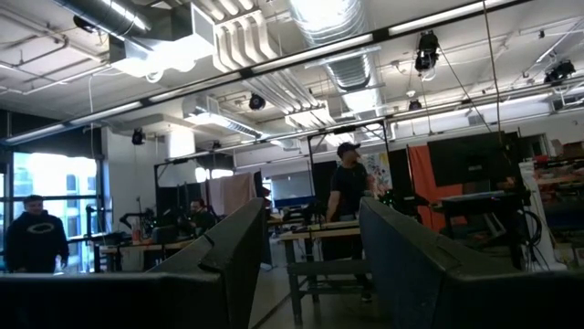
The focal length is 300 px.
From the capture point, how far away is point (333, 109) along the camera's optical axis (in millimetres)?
4384

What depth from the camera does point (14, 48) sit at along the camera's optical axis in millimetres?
2911

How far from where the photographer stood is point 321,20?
2.36m

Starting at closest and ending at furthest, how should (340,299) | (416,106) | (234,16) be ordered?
(234,16), (340,299), (416,106)

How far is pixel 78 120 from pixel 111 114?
0.49 meters

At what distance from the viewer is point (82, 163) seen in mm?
4450

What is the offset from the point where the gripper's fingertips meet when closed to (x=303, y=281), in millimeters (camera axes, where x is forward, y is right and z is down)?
(2628, 105, 1080)

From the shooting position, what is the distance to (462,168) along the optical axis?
8.928 ft

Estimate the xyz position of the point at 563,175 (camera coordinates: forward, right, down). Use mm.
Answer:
(2796, 2603, 123)

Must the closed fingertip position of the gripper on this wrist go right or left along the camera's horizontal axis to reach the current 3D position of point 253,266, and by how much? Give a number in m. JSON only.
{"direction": "left", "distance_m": 0.021}

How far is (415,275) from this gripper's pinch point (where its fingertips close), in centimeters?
4.5

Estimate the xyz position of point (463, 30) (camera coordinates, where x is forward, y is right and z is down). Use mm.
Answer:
(3137, 1843, -1405)

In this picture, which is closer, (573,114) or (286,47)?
(286,47)

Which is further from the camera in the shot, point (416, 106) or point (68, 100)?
point (416, 106)

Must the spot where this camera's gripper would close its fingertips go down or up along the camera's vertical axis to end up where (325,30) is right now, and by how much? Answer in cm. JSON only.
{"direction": "up", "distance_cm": 112.7}

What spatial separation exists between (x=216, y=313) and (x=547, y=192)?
3733mm

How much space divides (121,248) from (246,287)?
3.56 metres

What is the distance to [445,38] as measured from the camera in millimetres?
3249

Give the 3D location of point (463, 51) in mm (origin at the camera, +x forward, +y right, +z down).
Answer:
(3487, 2047, -1311)

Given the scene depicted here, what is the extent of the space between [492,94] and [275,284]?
3634 millimetres

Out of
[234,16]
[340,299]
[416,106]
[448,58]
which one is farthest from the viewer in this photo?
[416,106]

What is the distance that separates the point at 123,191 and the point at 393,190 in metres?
3.91

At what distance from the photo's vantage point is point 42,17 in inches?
101.78

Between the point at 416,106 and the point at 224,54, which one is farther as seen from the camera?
the point at 416,106

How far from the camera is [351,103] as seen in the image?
161.92 inches

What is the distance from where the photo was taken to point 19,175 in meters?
3.80

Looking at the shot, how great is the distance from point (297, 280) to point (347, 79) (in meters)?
2.29
